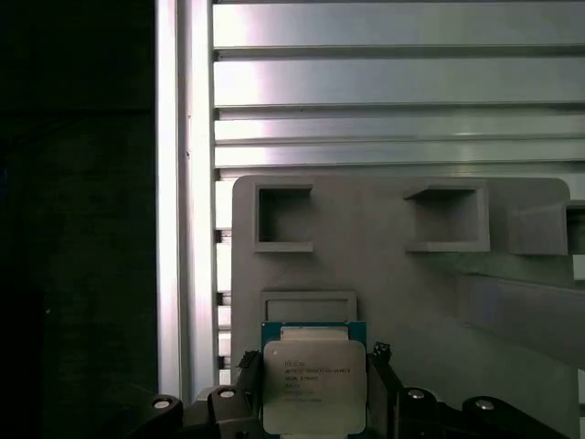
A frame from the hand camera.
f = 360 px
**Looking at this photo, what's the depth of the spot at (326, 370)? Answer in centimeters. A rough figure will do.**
Approx. 15 cm

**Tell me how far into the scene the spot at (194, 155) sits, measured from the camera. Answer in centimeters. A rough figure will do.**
Approx. 24 cm

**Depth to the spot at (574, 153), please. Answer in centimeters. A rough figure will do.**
Approx. 24 cm

